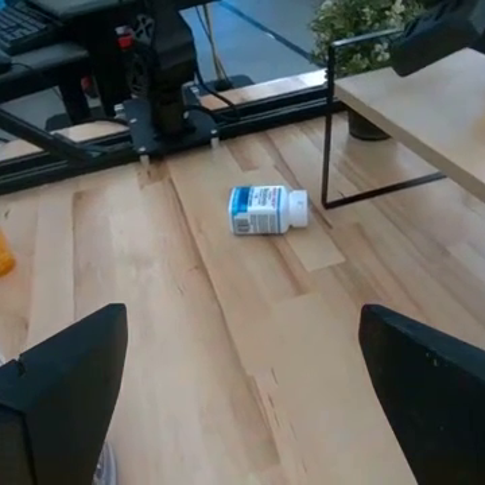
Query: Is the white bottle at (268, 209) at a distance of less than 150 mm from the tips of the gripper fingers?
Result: Nope.
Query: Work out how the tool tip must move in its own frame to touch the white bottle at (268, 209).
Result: Right 52 mm / down 70 mm / forward 347 mm.
